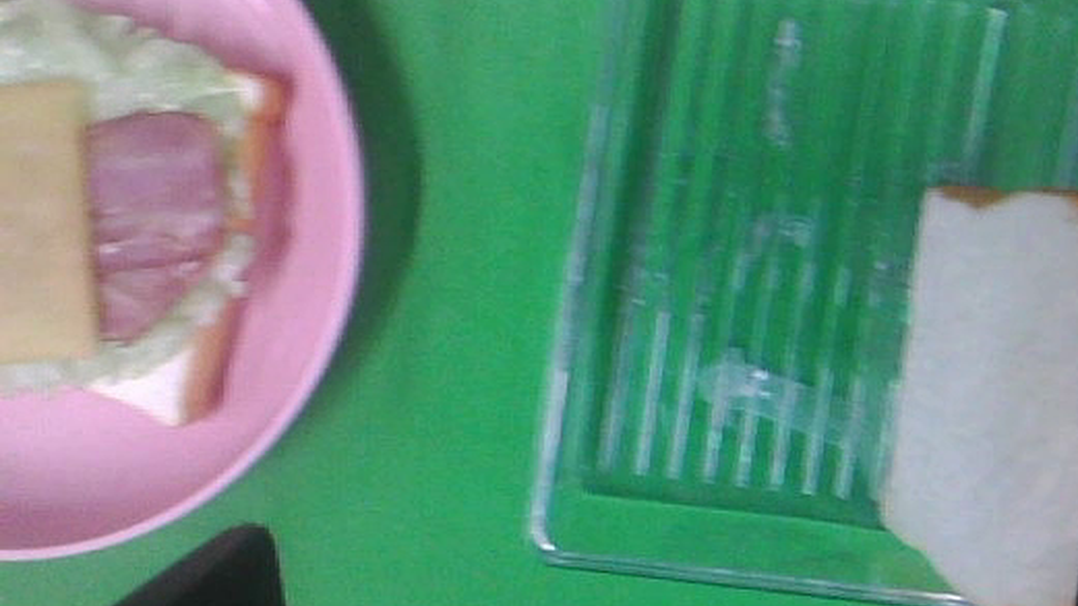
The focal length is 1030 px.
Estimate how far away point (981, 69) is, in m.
0.325
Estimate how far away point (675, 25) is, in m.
0.322
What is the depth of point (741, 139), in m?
0.326
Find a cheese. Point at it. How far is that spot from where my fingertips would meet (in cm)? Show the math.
Where the fingertips would meet: pixel (663, 584), depth ≈ 12.0 cm
Cheese: pixel (48, 284), depth ≈ 29.8 cm
Forward = object depth - fingertip depth = 29.8 - 12.0 = 17.8 cm
Right of the fingertips ≈ -17.5 cm
Down from the fingertips ≈ -4.0 cm
Total distance = √(forward² + right² + down²) = √(17.8² + (-17.5)² + (-4.0)²) = 25.3 cm
